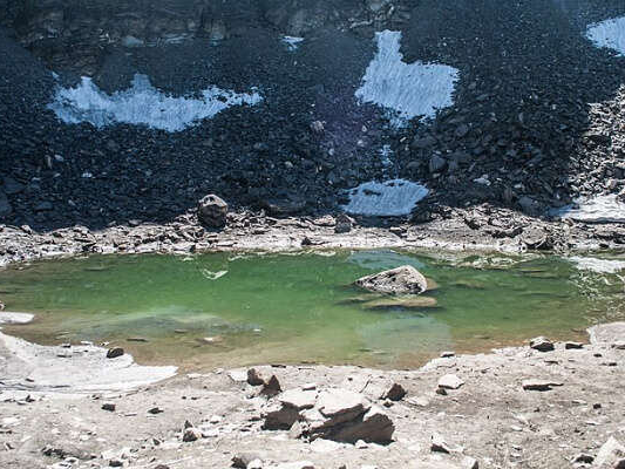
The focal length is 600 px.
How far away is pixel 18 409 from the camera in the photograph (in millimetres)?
7809

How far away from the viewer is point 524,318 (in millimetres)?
13356

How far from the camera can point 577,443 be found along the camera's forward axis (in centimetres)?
637

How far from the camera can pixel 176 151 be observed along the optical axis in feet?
102

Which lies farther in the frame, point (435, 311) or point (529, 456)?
point (435, 311)

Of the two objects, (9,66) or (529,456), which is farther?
(9,66)

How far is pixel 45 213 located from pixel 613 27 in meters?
35.1

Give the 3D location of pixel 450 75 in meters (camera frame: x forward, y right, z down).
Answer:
(35.33, 8.20, -9.41)

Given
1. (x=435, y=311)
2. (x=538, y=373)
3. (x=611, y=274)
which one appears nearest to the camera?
(x=538, y=373)

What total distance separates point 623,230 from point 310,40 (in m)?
24.7

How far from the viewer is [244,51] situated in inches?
1524

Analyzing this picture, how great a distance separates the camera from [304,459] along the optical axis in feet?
19.1

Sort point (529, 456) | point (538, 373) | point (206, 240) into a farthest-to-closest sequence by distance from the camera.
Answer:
point (206, 240)
point (538, 373)
point (529, 456)

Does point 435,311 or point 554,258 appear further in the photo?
point 554,258

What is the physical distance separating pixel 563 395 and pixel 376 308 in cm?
671

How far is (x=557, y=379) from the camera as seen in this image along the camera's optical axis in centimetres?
864

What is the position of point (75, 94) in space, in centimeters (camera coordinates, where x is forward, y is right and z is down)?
(3487, -1341, -795)

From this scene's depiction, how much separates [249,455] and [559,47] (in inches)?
1423

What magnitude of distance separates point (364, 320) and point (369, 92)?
81.8ft

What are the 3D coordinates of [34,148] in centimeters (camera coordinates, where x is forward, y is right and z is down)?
(2892, -1301, -404)

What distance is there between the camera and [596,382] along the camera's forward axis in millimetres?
8417

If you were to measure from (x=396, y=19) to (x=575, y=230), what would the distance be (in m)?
23.1

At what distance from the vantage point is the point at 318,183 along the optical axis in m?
29.5
